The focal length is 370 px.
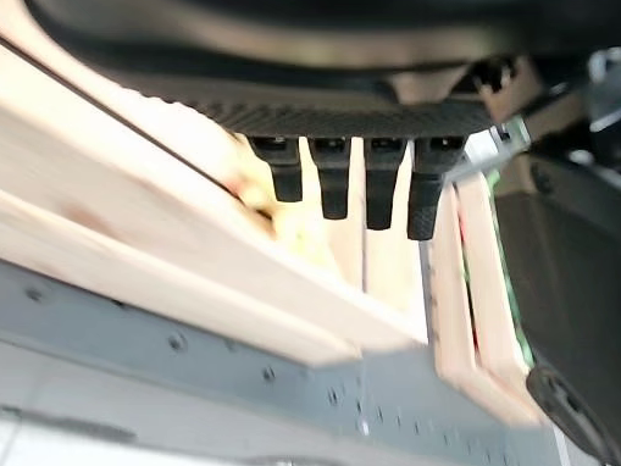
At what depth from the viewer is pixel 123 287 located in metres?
0.256

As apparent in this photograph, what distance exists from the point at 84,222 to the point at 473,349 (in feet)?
1.820

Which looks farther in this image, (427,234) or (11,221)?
(11,221)

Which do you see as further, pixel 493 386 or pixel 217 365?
pixel 493 386

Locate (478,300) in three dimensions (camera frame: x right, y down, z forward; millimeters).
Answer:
(292, 117, 606)

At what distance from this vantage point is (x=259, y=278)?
24.3 cm

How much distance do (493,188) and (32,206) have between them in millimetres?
214

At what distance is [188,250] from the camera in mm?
223

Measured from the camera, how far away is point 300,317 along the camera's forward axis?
0.938 feet

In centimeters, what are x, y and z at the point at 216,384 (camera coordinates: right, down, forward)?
(-7.5, 12.3, 30.4)

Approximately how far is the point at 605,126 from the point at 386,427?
456mm

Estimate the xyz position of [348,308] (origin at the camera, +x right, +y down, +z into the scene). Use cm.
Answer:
(2.8, 5.5, 26.9)

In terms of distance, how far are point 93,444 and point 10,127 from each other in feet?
1.874

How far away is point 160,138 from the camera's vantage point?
0.989ft

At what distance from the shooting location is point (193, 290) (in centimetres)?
25.8

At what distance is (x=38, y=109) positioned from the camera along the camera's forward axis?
0.523 ft

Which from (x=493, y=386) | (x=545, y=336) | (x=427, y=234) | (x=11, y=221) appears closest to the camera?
(x=545, y=336)

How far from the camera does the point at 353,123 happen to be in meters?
0.072

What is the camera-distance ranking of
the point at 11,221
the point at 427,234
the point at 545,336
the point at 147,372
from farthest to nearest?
the point at 147,372
the point at 11,221
the point at 427,234
the point at 545,336

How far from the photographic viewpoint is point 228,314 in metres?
0.286

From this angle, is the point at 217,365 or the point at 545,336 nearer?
the point at 545,336

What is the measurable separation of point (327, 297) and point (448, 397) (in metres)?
0.445

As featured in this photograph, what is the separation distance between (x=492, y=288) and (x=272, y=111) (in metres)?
0.633
